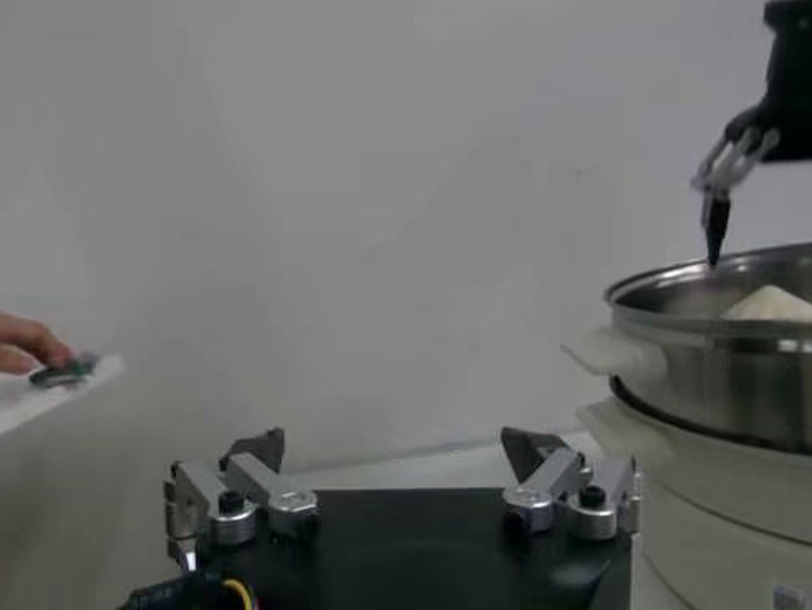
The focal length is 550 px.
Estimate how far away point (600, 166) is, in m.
0.655
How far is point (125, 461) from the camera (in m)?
0.711
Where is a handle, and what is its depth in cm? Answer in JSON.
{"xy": [613, 355], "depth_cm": 36.0}
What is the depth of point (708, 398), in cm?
32.1
